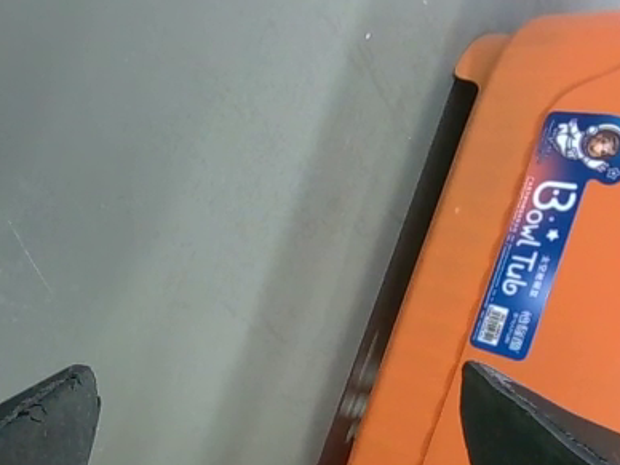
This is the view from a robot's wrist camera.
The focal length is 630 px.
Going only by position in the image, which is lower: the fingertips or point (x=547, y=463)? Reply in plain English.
Point (x=547, y=463) is lower in the image.
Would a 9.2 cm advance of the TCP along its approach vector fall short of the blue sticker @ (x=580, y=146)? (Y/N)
Y
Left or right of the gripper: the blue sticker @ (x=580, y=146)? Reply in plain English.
Aligning the TCP with the blue sticker @ (x=580, y=146) requires a shift to the right.
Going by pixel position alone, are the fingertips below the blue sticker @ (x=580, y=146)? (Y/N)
Y.
